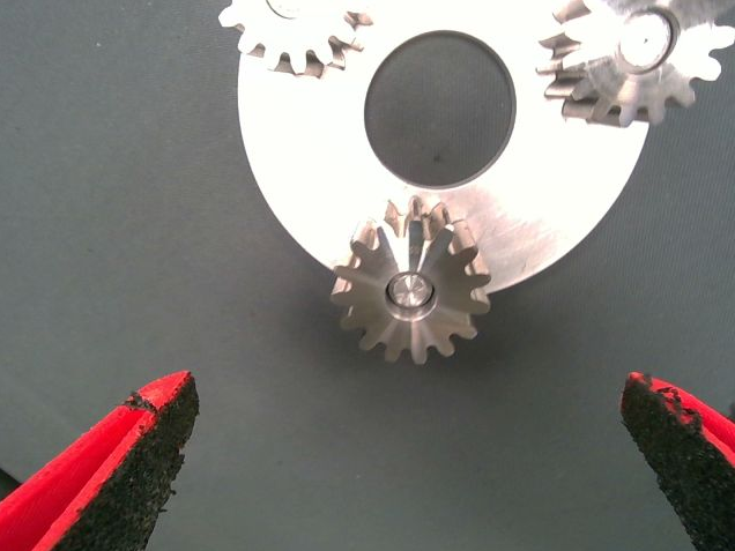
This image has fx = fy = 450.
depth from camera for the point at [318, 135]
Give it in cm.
Approximately 15.0cm
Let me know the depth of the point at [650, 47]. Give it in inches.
Approximately 4.3in
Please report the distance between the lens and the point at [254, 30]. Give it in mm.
Approximately 115mm
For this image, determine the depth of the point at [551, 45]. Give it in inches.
Approximately 5.1in
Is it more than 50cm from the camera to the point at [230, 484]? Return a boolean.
False
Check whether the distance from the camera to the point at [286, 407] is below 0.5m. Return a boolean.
True
